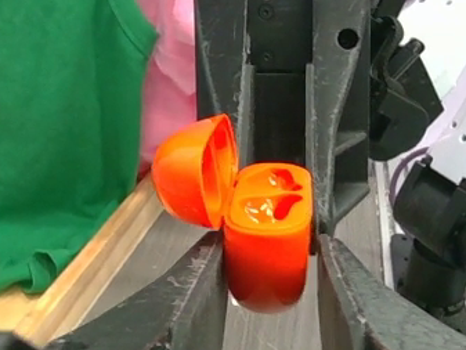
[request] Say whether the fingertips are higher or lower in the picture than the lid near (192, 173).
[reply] lower
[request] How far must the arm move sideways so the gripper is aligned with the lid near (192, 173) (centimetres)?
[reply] left by 1.7 cm
